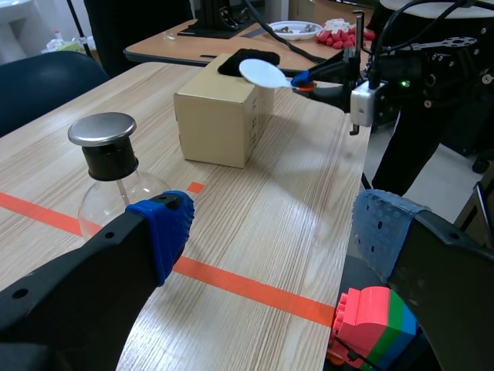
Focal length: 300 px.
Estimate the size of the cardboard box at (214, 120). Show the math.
Physical size ≈ 13.4 cm
Edge pixels: (194, 159), (238, 77)
Size in the image = √((238 - 194)² + (159 - 77)²) = 93 px
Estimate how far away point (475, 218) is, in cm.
17.0
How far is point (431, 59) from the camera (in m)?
0.347
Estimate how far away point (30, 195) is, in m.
0.405
